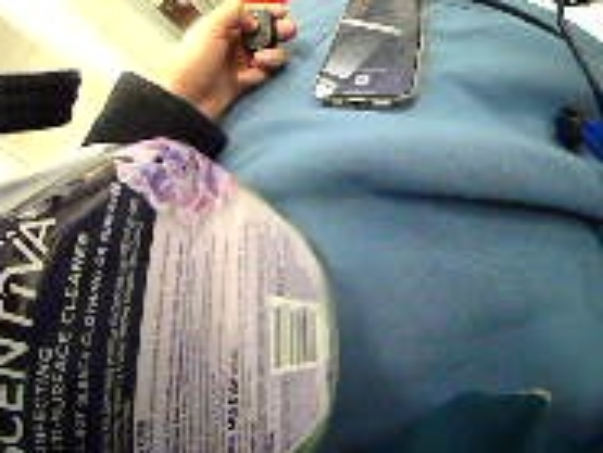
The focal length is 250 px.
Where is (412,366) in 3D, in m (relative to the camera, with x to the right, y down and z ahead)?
(0.044, 0.053, 0.086)

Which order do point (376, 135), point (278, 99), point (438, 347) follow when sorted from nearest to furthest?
1. point (438, 347)
2. point (376, 135)
3. point (278, 99)

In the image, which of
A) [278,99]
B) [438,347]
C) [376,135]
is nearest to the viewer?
[438,347]

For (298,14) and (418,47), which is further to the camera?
(298,14)

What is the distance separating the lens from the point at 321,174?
0.122 metres

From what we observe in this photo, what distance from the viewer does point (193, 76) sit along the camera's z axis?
146 mm

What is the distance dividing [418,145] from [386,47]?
8.7 centimetres

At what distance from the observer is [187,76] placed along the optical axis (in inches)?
5.61

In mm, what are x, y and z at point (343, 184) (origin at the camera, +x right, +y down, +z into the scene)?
(21, -20, 119)

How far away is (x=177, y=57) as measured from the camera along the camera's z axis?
0.138 m

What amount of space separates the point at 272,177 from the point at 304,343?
89mm

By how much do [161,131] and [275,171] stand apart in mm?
79

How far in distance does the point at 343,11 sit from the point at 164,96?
0.559ft

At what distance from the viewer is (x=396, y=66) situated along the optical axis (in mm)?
131

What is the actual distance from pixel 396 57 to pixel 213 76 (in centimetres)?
13.4

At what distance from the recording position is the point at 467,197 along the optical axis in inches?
3.86

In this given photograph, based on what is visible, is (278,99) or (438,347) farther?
(278,99)

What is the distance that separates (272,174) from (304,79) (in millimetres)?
88

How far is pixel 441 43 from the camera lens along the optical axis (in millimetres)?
128

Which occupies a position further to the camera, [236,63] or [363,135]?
[236,63]

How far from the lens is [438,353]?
0.084 m

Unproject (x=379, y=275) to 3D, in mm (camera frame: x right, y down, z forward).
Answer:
(33, 21, 104)

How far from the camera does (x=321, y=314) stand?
0.084 metres
